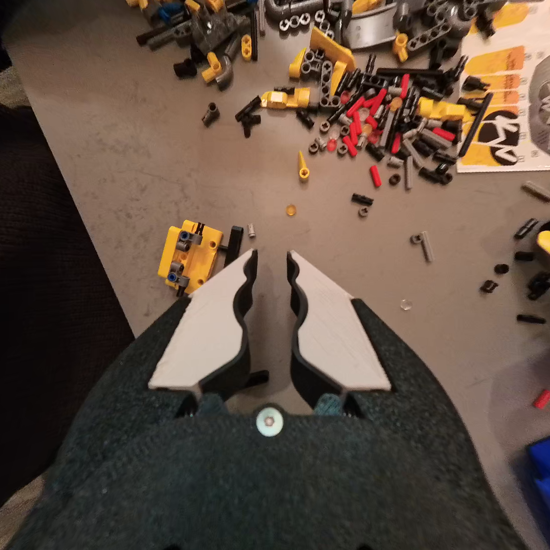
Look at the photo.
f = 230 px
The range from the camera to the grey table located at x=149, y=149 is 7 inches.
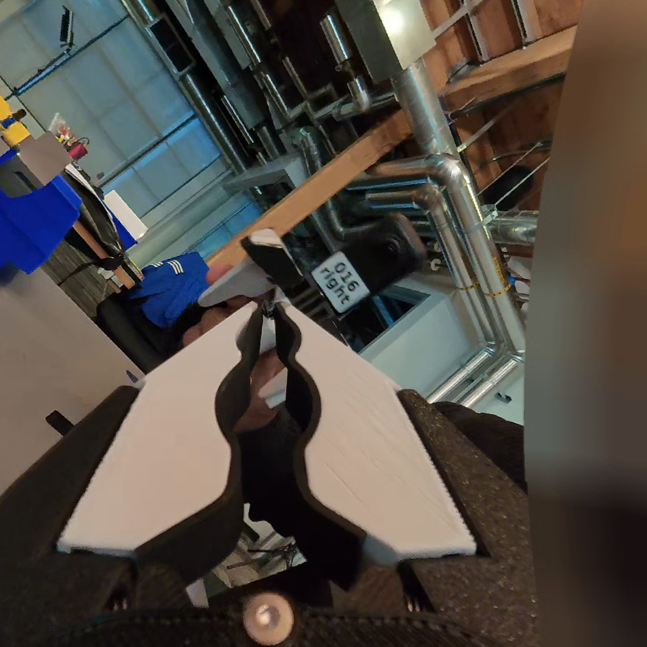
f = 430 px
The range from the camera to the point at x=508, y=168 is 129 inches.
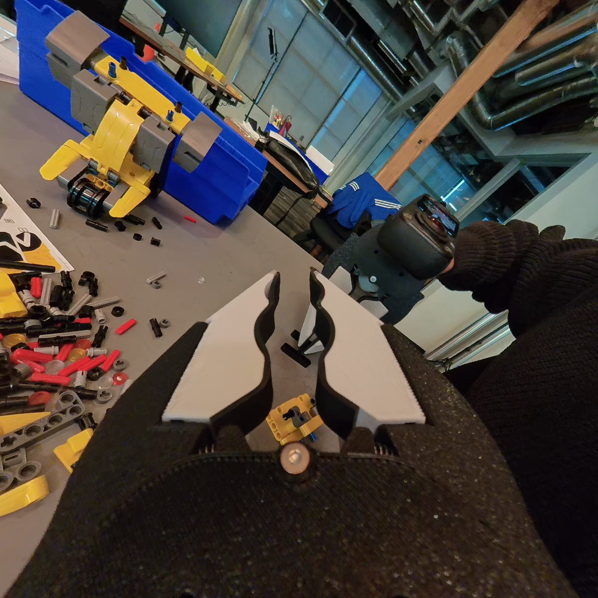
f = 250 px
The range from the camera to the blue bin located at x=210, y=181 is 14 inches.
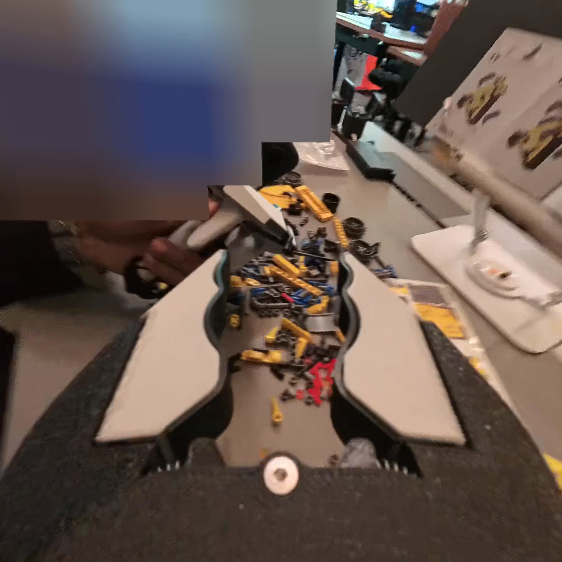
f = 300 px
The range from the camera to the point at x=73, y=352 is 10 inches.
